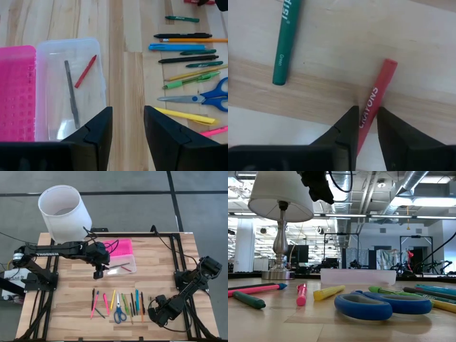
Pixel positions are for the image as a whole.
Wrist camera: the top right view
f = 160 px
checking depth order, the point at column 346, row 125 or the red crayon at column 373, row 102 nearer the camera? The point at column 346, row 125.
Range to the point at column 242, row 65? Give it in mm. ~100 mm.
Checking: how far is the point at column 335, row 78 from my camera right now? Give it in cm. ~10.0 cm.
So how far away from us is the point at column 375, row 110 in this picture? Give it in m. ~0.104 m.
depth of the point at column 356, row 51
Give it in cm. ~9.3 cm.
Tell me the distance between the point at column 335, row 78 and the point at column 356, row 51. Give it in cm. ~2.2 cm.
